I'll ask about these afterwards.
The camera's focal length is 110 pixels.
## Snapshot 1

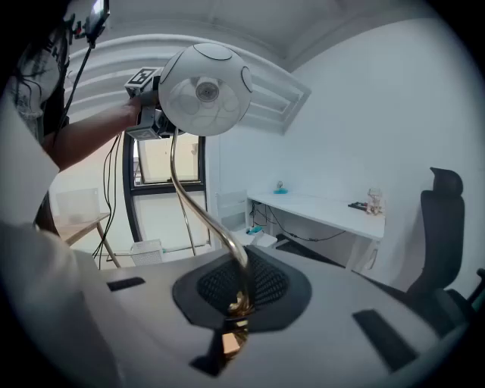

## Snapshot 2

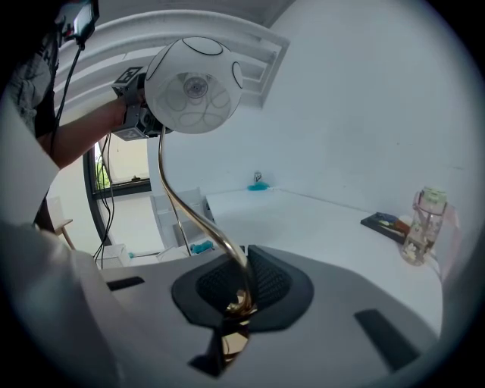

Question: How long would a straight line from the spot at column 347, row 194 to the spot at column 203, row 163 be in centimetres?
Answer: 99

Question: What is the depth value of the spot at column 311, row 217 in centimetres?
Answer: 42

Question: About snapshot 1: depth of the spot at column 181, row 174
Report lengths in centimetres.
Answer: 141

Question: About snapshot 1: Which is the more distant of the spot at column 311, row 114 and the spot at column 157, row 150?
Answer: spot at column 157, row 150

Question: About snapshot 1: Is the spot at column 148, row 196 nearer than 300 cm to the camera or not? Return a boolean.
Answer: true

